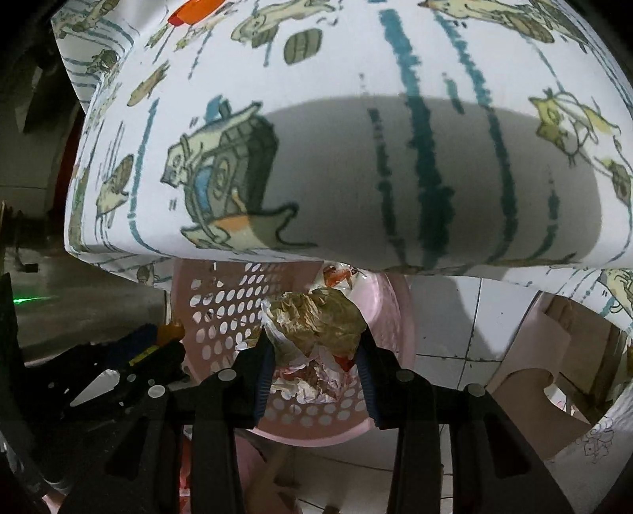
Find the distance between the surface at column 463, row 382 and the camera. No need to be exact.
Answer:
33 cm
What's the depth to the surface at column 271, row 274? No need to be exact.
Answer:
38 cm
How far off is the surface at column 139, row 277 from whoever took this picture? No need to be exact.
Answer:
25 cm
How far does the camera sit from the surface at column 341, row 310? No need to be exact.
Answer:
11 cm
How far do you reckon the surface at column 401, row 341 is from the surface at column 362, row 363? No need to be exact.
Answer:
8 cm
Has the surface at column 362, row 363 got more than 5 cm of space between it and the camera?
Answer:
Yes
